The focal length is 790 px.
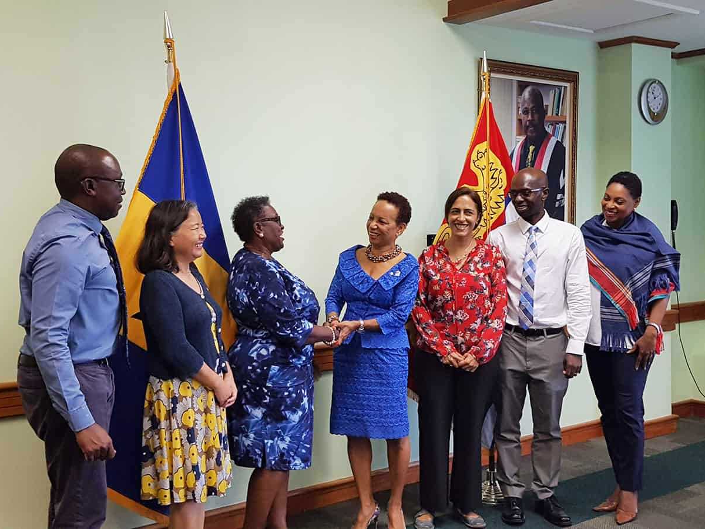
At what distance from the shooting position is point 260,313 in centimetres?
290

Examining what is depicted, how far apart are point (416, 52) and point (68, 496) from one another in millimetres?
2795

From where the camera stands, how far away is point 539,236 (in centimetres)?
353

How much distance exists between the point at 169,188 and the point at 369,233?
857mm

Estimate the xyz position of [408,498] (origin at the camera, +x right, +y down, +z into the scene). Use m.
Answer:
(0.28, 1.17, 3.92)

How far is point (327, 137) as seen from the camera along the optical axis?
148 inches

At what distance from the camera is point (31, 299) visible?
224 cm

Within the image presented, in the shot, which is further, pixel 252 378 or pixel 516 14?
pixel 516 14

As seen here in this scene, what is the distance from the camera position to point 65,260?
2164 mm

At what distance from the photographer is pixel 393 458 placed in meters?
3.42

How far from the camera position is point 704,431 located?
205 inches

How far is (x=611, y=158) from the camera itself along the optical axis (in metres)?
4.95

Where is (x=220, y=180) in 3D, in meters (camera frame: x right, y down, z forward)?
(-0.58, -0.37, 3.43)

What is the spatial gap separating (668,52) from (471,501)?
10.6 ft

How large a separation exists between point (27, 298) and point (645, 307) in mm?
2657

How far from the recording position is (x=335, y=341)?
321 cm

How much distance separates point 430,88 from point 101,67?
1.77m

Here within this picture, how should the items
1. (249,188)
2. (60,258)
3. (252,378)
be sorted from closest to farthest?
(60,258), (252,378), (249,188)

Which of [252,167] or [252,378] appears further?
[252,167]

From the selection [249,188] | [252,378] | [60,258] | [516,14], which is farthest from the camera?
[516,14]

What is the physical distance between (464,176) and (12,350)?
88.8 inches

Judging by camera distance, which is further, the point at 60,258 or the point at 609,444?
the point at 609,444

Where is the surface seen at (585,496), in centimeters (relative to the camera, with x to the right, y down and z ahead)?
(117, 116, 393)
